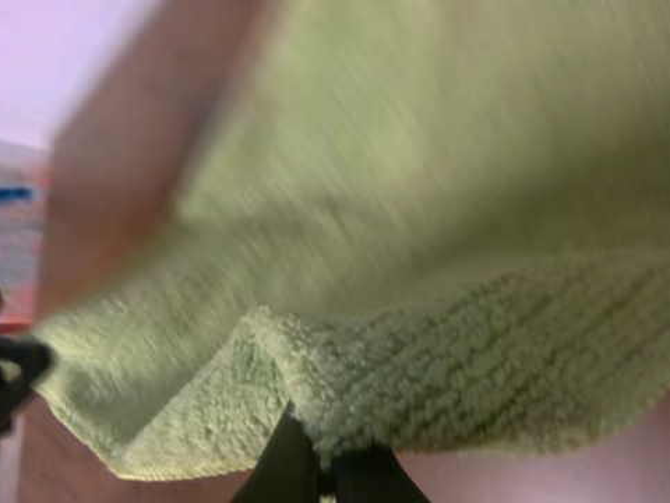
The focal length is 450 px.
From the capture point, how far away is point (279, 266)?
0.274m

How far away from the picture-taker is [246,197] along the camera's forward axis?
12.94 inches

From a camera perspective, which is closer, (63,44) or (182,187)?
(182,187)

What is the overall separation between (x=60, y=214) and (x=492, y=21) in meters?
0.807

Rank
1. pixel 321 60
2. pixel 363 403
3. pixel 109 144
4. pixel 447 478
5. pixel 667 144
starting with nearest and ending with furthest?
1. pixel 363 403
2. pixel 667 144
3. pixel 447 478
4. pixel 321 60
5. pixel 109 144

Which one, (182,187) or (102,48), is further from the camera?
(102,48)

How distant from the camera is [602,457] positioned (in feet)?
0.505

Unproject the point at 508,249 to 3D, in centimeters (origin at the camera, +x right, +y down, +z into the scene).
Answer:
(6.6, -0.1, 17.5)

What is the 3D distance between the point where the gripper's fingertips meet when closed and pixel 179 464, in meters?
0.086

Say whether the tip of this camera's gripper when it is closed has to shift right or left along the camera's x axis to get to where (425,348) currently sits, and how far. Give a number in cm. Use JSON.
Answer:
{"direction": "right", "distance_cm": 2.2}

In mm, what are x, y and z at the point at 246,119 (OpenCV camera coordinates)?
(-66, -99, 335)

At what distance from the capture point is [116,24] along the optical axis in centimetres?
59.5

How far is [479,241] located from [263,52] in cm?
23.4

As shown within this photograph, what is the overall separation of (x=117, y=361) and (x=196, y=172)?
0.692ft

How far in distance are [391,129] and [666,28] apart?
11.4cm

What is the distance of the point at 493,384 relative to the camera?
0.092m

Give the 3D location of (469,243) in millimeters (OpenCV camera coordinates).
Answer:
(55, -3, 188)

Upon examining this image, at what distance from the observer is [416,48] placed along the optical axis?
0.224 m

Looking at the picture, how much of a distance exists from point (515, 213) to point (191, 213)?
29.0cm

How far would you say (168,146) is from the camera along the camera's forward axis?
0.451 meters

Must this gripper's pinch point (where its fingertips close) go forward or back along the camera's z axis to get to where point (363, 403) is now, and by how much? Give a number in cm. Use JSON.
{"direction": "back", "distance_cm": 1.8}

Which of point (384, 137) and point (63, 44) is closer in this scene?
point (384, 137)

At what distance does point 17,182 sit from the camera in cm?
103.9

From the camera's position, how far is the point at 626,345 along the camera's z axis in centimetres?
11.1

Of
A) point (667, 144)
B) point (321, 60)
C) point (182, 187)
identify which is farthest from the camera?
point (182, 187)

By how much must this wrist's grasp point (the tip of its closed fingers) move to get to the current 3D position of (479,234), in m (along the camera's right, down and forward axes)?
(0.062, -0.042, 0.091)
